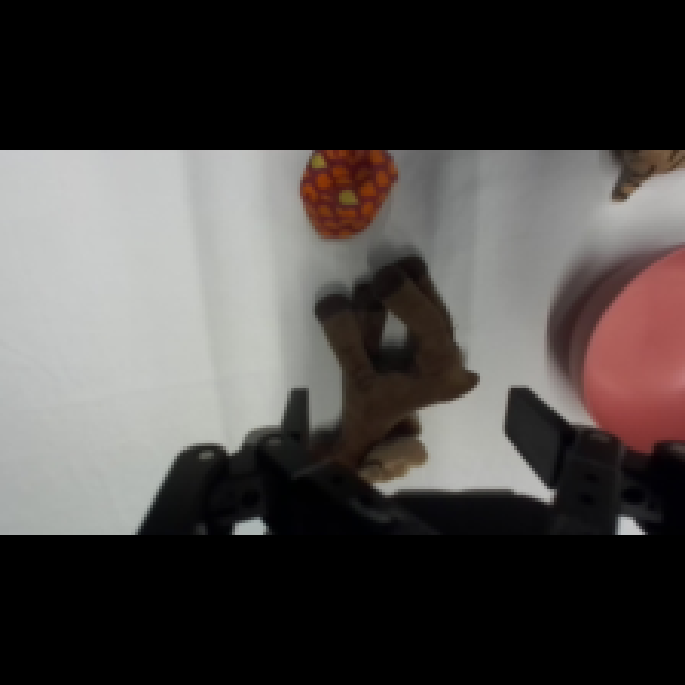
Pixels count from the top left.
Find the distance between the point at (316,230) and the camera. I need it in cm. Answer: Approx. 31.2 cm.
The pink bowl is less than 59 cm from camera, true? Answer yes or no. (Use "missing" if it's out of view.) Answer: Yes.
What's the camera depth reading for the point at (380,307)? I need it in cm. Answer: Approx. 30.6 cm.
